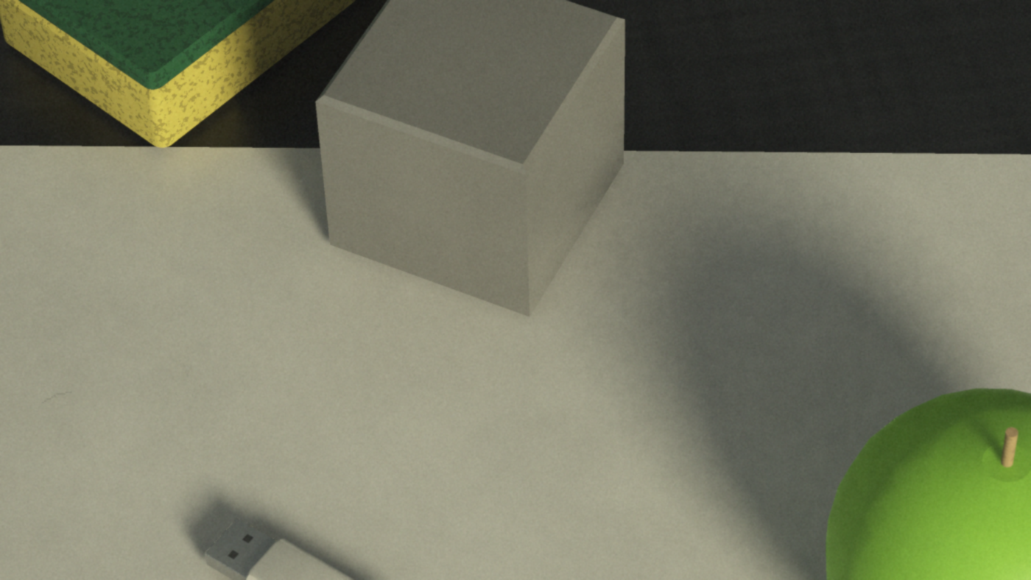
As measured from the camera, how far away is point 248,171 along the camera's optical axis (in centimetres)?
79.0

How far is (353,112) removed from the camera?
0.73m

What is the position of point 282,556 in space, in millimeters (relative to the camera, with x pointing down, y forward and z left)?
(59, 707, 52)

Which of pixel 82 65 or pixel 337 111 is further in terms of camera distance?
pixel 82 65

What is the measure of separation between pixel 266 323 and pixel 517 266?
0.206ft

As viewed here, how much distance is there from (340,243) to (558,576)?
0.357 feet

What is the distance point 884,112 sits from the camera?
799 mm

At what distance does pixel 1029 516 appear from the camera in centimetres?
64.2

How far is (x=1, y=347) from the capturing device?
0.76 m

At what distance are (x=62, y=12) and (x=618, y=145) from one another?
0.14 meters

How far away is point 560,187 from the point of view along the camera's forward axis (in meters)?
0.74

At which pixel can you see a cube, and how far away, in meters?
(474, 140), 0.723 meters

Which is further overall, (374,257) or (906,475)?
(374,257)

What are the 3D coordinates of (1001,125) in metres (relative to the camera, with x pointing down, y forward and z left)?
(-0.041, 0.796, -0.121)

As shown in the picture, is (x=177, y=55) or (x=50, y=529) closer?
(x=50, y=529)

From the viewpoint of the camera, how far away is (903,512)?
2.129 feet

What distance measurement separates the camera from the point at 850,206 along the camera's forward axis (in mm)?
779

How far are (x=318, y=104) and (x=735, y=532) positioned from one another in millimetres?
137
